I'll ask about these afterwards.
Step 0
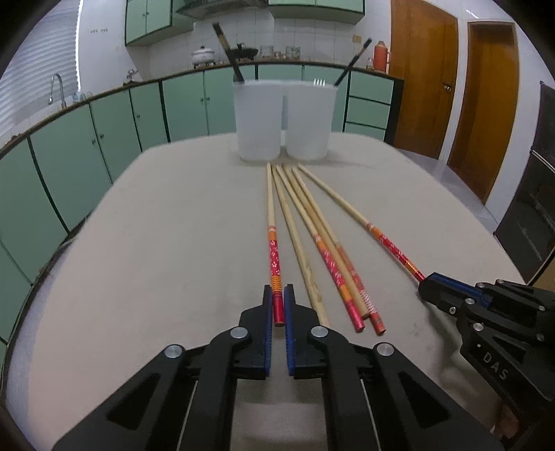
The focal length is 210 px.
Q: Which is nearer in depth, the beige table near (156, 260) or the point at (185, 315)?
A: The closer one is the point at (185, 315).
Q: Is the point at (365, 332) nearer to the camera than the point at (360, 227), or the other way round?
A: Should be the point at (365, 332).
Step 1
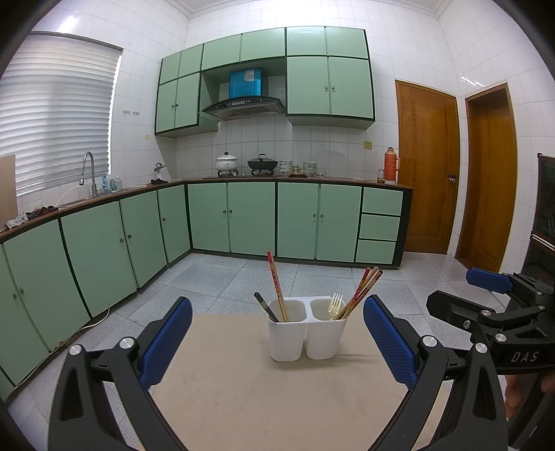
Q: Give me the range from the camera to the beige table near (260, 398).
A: About 30.0 cm.
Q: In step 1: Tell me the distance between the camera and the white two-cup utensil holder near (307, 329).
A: Maybe 35.5 cm.
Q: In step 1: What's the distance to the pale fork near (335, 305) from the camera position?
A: The pale fork near (335, 305) sits about 40.1 cm away.
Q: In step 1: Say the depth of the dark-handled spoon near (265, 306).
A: 30.4 cm or so.
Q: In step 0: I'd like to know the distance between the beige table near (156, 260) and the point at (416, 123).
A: About 263.6 cm, straight-line.
